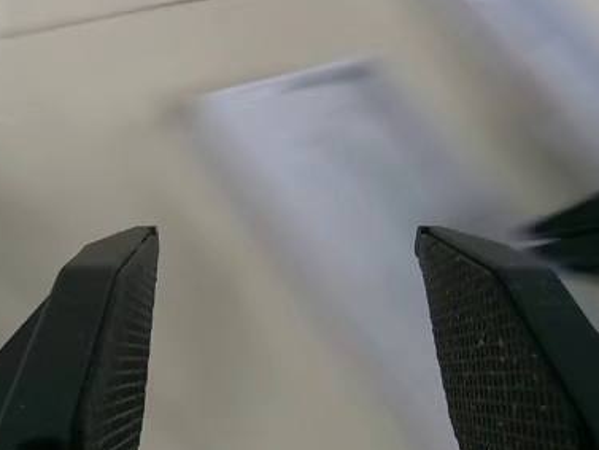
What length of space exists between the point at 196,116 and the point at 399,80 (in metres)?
0.124

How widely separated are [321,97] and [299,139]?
3.1 centimetres

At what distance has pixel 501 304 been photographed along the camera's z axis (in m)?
0.076

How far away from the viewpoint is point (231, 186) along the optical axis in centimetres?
21.0

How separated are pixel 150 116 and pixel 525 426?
166 millimetres

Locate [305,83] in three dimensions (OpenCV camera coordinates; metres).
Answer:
(0.002, -0.059, 0.262)

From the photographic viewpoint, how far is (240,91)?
237 mm

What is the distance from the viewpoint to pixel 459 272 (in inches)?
3.51

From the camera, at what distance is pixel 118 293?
0.238ft

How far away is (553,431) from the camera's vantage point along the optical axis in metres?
0.065

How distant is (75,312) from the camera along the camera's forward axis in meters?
0.068

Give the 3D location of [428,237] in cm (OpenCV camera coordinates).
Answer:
(2.0, 0.2, 10.1)

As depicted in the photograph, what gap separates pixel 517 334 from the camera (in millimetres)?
72

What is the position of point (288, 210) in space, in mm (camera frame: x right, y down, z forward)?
(-4, -5, 218)

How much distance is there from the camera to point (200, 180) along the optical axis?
20.4 centimetres

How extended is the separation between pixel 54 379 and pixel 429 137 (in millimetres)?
248

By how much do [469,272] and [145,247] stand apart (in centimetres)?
4.5
